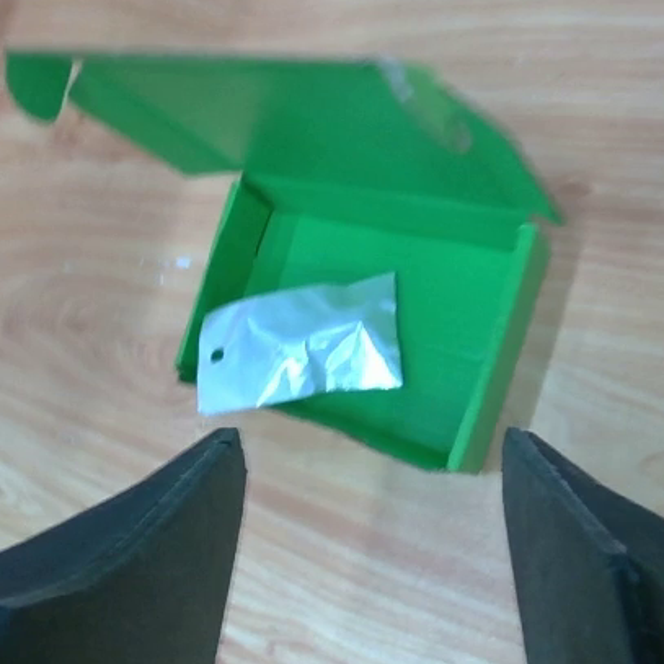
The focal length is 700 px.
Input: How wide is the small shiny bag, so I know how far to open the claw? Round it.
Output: 0.04 metres or so.
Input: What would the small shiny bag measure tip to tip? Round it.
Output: Maybe 0.08 metres.
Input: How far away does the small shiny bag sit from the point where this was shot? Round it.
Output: 0.25 metres, roughly.
